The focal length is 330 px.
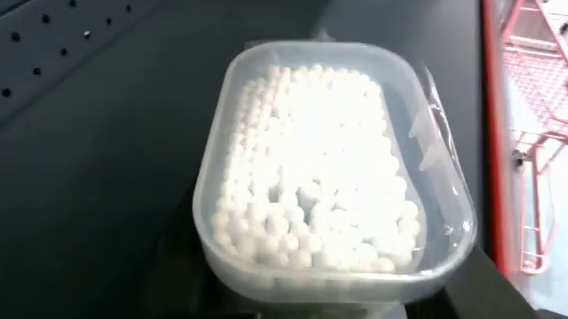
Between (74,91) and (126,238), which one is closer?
(126,238)

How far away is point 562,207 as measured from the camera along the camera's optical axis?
3.871ft

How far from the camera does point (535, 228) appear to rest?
108.1 cm

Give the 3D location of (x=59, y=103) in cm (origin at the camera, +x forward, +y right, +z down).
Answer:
(22.0, -15.2, -3.8)

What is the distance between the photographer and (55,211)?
6.62 inches

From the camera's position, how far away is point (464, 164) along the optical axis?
0.674 ft

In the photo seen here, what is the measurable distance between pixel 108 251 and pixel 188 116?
0.095 m

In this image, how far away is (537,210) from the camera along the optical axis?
1.136 m

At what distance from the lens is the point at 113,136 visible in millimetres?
201

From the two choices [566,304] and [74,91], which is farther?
[566,304]

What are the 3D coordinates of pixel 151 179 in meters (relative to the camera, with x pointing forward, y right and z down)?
(0.182, -0.074, 0.011)

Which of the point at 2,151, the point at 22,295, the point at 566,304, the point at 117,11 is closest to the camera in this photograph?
the point at 22,295

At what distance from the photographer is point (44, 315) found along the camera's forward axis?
138 millimetres

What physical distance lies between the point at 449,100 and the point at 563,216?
1282 millimetres

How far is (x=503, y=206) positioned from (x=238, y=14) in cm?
25.6

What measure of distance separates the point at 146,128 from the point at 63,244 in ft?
0.266

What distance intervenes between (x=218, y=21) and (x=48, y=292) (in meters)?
0.240

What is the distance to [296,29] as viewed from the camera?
0.279 metres

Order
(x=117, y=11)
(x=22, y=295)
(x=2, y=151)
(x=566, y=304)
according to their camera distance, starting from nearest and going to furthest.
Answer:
(x=22, y=295), (x=2, y=151), (x=117, y=11), (x=566, y=304)

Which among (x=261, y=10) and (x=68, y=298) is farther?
(x=261, y=10)

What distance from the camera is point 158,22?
293mm

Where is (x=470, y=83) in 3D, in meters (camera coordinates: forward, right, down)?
(0.258, 0.145, -0.059)
